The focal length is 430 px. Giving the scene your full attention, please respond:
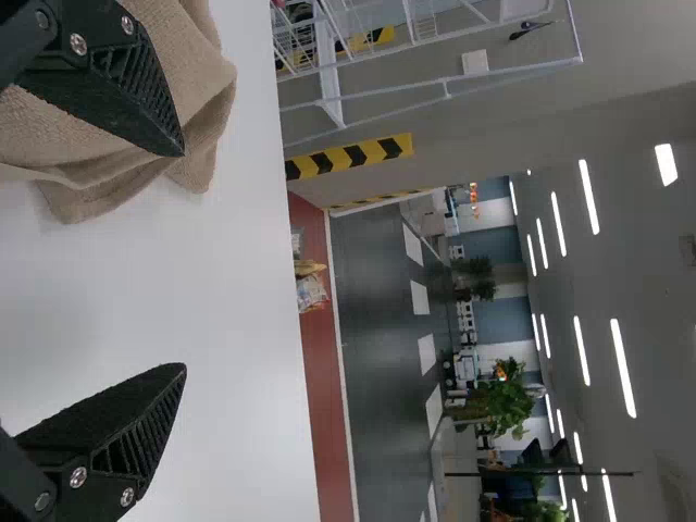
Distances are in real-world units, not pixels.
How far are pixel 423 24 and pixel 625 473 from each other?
6347 mm

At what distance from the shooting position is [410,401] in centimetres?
530.1

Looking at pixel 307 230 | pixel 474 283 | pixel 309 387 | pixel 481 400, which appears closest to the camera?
pixel 309 387

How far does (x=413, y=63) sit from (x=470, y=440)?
27.956 feet

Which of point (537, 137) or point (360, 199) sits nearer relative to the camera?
point (537, 137)

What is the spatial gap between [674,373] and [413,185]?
338.2 centimetres

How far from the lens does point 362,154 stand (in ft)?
7.40

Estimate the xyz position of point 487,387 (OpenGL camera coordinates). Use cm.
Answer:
(287.7, -276.8, -912.1)

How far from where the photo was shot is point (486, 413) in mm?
8336

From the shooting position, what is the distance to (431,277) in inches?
351.86

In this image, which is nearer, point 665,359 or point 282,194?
point 282,194

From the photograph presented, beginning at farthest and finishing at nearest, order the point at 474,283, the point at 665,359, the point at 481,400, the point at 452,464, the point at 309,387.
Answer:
the point at 474,283 > the point at 481,400 > the point at 452,464 > the point at 665,359 > the point at 309,387

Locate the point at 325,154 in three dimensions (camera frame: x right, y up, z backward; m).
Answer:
(-0.145, 0.554, -2.290)

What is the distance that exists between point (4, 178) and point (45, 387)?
0.341 feet

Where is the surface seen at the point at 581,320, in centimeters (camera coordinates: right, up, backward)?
(395.3, -107.4, -737.5)

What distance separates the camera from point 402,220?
6984 millimetres

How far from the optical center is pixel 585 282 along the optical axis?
6731 mm

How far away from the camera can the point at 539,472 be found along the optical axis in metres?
5.70

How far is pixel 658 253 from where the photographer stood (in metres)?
4.05

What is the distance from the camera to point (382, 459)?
3732mm

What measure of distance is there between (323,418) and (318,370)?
29.0cm

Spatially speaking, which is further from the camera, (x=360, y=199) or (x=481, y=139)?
(x=360, y=199)

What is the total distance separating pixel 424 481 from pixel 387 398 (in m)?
1.87
